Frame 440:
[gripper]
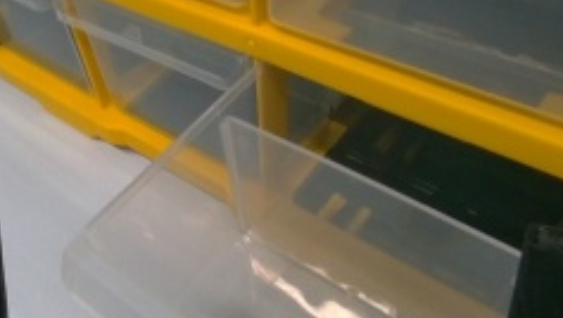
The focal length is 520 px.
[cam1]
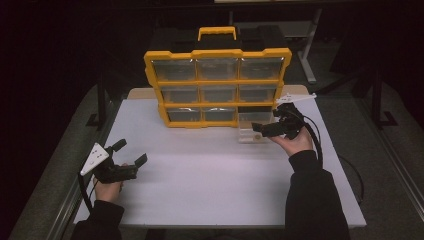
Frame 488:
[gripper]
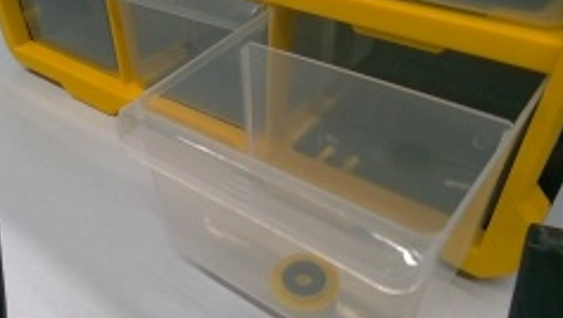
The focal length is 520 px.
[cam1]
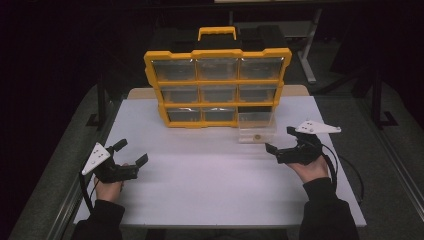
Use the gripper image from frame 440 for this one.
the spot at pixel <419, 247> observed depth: 0.171 m.
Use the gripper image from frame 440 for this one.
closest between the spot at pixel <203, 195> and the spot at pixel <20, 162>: The spot at pixel <203, 195>.
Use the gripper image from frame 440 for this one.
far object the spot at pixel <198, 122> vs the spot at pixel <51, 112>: The spot at pixel <51, 112>.
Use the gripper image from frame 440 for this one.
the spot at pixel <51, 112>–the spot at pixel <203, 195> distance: 0.194 m.
